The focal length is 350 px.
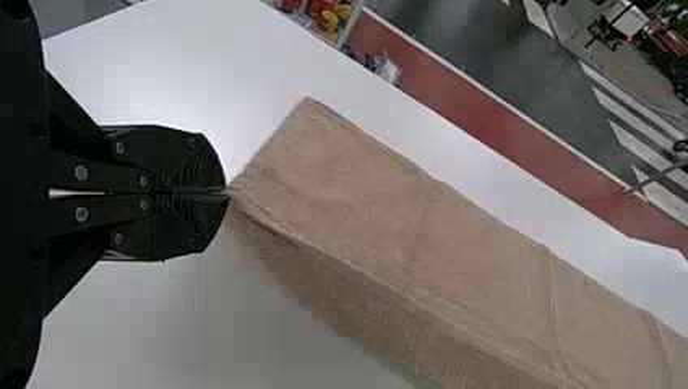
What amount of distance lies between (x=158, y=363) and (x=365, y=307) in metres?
0.163

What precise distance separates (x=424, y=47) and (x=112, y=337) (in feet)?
10.195

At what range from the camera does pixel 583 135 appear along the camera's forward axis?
344.8cm

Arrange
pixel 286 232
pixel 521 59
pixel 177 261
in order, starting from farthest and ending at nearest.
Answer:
1. pixel 521 59
2. pixel 286 232
3. pixel 177 261

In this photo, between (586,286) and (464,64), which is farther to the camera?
(464,64)

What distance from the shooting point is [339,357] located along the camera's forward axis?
0.272 metres

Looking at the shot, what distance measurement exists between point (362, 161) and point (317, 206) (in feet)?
0.331

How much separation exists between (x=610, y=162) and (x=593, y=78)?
100.56 inches

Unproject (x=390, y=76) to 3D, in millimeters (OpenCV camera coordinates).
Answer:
(273, -690, 2085)

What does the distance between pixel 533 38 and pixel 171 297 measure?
19.390ft

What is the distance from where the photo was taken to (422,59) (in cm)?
275.8

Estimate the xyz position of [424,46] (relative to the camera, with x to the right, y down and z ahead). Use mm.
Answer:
(672, -1234, 2937)

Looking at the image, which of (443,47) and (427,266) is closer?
(427,266)

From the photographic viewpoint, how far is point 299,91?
44.7cm

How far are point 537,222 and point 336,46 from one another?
117.5 centimetres

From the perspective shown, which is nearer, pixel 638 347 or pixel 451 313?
pixel 451 313

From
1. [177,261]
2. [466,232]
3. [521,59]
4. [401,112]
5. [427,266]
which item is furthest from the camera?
[521,59]

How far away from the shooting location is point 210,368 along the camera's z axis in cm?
22.9

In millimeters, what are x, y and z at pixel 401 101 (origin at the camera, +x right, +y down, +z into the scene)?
(90, -144, 550)

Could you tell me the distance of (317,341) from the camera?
0.891 ft

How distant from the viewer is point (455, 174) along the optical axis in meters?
0.498

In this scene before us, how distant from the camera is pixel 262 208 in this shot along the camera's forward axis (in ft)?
1.047

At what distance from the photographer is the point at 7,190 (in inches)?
3.34
